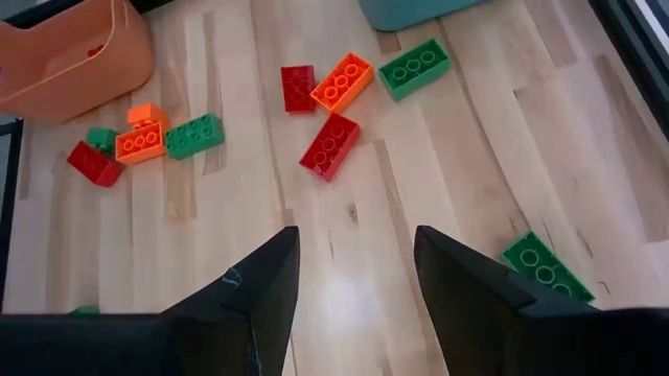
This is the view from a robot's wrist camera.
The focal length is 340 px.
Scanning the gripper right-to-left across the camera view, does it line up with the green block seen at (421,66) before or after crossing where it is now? before
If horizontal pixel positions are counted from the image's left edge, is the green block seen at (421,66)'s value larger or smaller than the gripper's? larger
